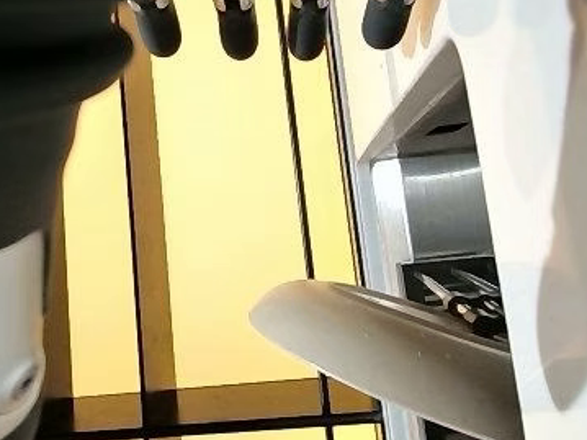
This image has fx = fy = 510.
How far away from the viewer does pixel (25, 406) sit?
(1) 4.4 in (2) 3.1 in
2
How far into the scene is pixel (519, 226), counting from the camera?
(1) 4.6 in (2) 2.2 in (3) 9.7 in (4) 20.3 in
1
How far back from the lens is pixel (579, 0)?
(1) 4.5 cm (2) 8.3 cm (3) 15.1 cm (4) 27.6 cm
2
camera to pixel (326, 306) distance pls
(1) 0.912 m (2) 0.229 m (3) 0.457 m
2
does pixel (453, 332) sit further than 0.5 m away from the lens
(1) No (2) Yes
1
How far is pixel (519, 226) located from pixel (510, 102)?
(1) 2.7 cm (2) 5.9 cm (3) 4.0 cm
1
